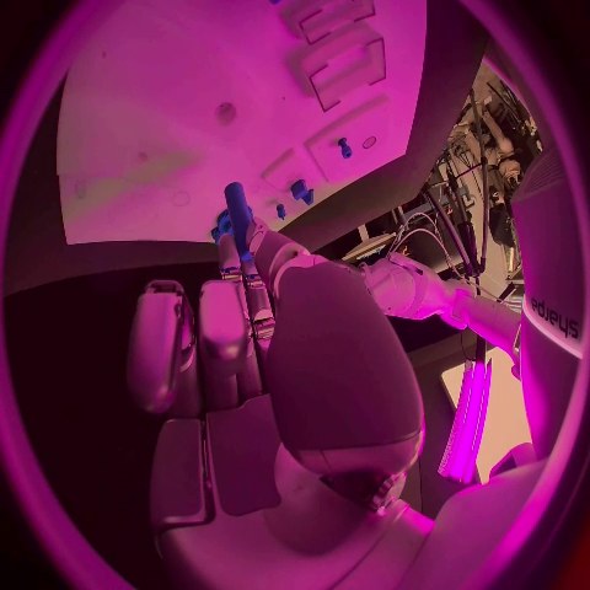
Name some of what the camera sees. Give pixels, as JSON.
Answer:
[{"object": "small peg", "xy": [236, 203]}]

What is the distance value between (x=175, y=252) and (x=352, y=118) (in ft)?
1.076

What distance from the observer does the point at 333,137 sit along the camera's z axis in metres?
0.163

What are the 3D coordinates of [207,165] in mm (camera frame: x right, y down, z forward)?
(-89, -110, 143)

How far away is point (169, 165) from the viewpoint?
116 mm

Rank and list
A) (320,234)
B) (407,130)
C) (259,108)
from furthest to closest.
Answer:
1. (320,234)
2. (407,130)
3. (259,108)

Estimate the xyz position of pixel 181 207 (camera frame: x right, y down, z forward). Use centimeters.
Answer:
(-14.1, -9.0, 17.6)

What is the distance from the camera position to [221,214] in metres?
0.232

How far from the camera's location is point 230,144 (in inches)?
5.26

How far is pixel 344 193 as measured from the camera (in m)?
0.332

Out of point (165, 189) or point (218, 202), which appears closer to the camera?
point (165, 189)

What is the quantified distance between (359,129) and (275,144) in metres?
0.107

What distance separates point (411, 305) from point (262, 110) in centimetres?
36.1

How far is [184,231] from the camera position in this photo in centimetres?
22.6

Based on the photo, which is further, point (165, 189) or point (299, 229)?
point (299, 229)

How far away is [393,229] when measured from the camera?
4.276 feet

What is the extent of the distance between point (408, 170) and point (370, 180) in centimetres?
11.9

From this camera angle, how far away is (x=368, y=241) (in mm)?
1539
